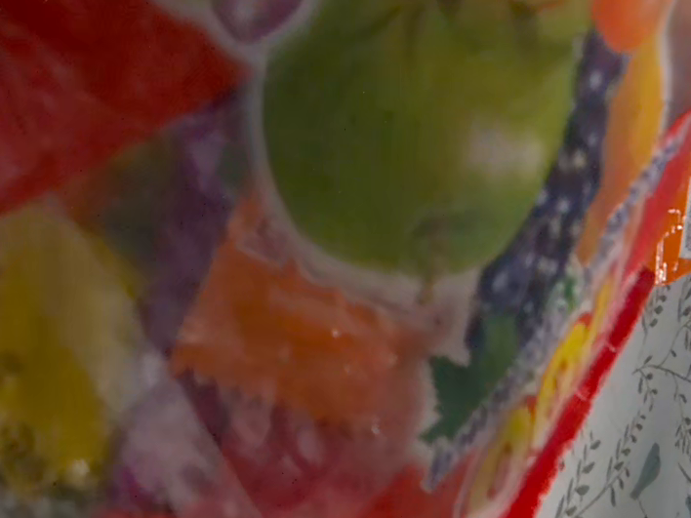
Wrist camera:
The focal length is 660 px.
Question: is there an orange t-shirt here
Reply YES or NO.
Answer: NO.

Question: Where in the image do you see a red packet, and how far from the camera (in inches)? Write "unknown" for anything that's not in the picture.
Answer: (112, 107), 2.7 inches

